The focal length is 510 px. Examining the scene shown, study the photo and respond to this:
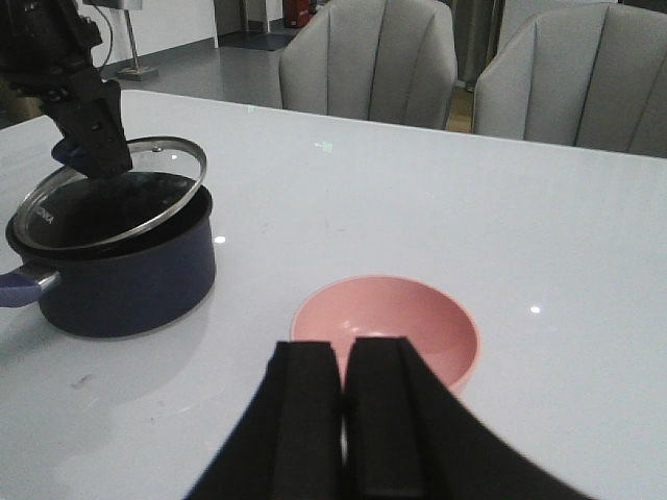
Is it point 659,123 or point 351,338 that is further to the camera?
point 659,123

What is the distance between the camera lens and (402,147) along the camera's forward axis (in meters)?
0.831

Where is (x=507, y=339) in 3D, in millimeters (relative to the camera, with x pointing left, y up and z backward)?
(-152, -87, -443)

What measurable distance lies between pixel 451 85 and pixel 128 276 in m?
1.003

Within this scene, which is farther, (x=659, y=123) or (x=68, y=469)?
(x=659, y=123)

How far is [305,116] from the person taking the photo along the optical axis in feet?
3.178

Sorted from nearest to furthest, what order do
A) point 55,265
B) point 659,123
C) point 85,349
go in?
point 55,265
point 85,349
point 659,123

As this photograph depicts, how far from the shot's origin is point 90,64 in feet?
1.220

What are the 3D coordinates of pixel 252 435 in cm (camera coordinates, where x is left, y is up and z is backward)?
(1.2, -3.0, -7.8)

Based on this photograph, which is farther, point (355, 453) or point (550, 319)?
point (550, 319)

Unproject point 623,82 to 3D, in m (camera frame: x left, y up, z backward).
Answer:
(-0.634, 0.336, -1.119)

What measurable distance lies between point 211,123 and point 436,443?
921 millimetres

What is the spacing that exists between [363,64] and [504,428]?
1.183 m

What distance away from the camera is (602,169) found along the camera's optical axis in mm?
754

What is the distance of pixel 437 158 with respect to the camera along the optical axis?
788 millimetres

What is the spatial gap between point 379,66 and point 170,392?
3.817ft

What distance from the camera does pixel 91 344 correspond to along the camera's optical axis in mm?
436

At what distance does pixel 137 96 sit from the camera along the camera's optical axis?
107.3 cm

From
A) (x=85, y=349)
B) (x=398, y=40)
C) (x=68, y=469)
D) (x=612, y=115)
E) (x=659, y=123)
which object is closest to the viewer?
(x=68, y=469)

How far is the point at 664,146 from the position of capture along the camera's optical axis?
106.1 centimetres

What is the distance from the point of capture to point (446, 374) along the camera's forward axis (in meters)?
0.387

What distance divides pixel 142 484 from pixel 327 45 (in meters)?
1.250

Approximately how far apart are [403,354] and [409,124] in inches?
50.42
